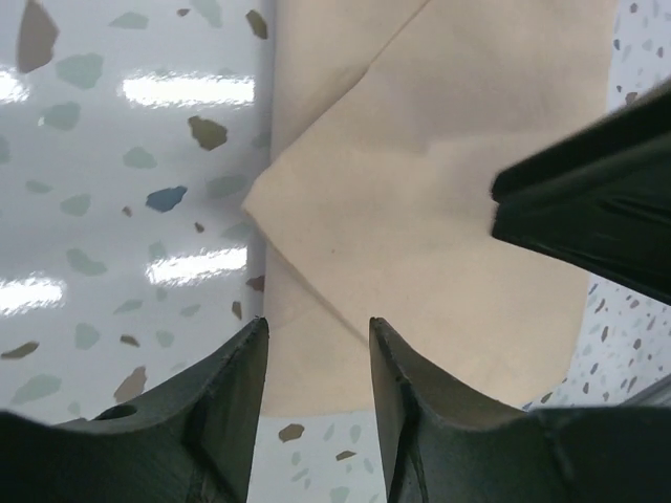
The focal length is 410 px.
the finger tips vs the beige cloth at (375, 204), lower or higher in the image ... lower
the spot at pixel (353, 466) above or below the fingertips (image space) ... below
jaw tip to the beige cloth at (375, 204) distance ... 10cm
